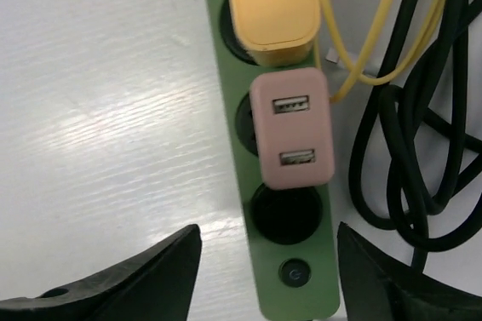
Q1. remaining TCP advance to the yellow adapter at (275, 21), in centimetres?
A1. Around 3 centimetres to go.

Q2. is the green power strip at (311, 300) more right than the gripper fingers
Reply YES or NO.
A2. YES

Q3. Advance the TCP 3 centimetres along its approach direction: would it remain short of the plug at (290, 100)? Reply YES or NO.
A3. NO

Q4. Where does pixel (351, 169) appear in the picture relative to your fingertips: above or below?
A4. Pixel (351, 169) appears above the fingertips in the picture.

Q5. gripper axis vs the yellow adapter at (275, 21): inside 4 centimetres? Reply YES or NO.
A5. NO

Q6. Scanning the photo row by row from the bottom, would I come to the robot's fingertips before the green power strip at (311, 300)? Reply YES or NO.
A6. NO.

